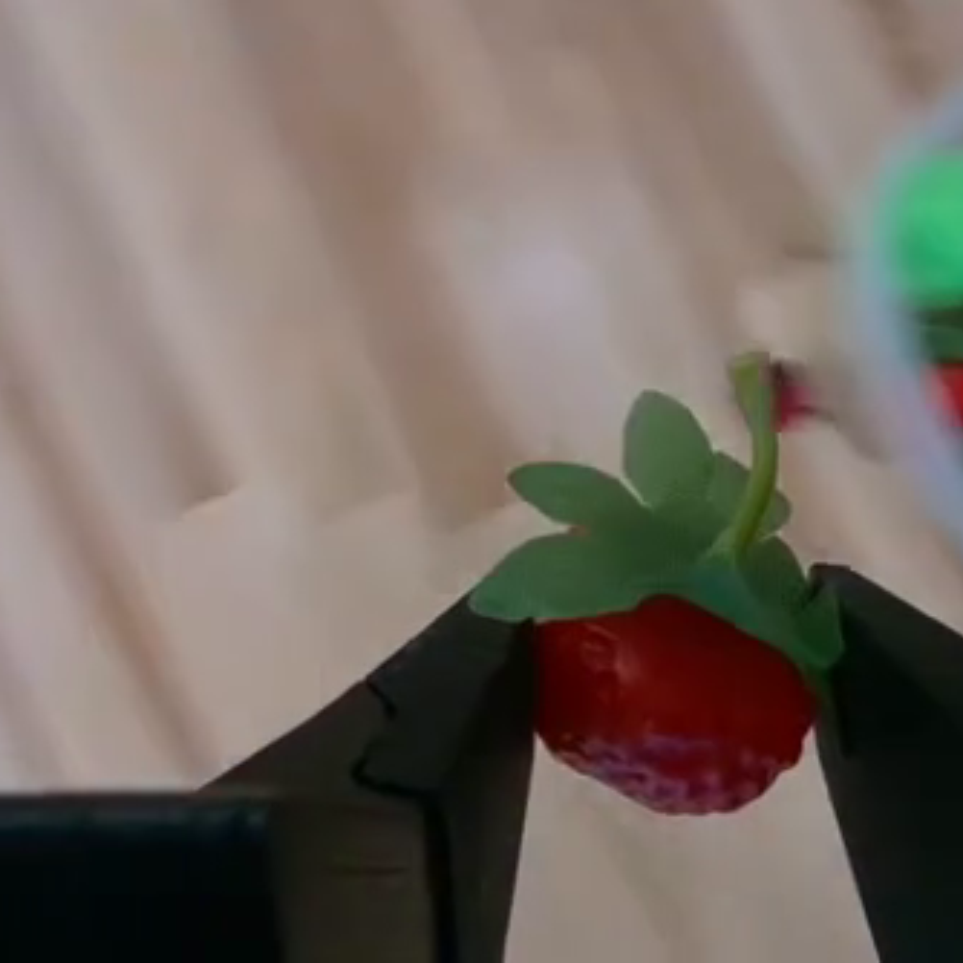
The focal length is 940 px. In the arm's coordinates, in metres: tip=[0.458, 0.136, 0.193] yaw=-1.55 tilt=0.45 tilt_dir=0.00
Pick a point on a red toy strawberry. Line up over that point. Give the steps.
Red toy strawberry: at (664, 704)
Where the gripper would land: (690, 615)
Error right in the image: about -0.004 m
Error up in the image: about -0.007 m
Image right, in the arm's axes = (cos(yaw), sin(yaw)) = (cos(-1.55), sin(-1.55)) = (0.021, -1.000)
Image up, in the arm's axes = (-sin(yaw), cos(yaw)) = (1.000, 0.021)
Move = error right * image right + error up * image up = -0.004 * (0.021, -1.000) + (-0.007) * (1.000, 0.021) = (-0.007, 0.004) m
Target = tip + move = (0.458, 0.136) + (-0.007, 0.004) = (0.451, 0.140) m
Distance to move = sqrt((-0.007)^2 + 0.004^2) = 0.008 m
Lined up before moving (within 0.02 m)? 0.008 < 0.02, so yes
